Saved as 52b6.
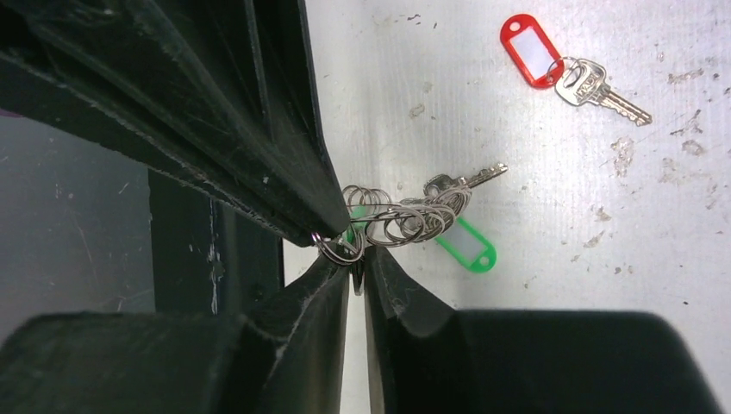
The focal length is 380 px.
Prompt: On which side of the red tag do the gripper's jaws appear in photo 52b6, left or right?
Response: left

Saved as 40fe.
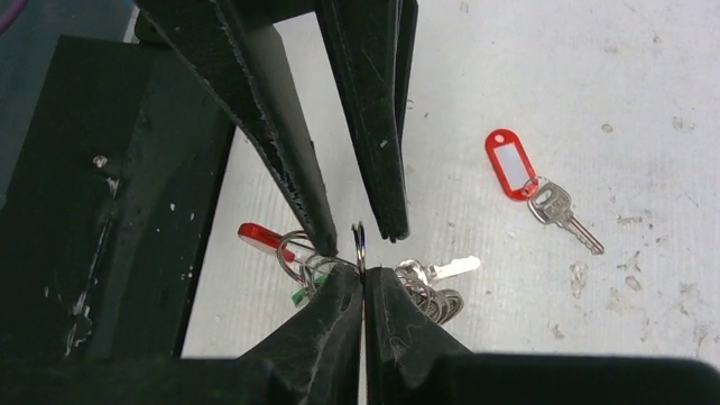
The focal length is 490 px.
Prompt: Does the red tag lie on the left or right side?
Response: right

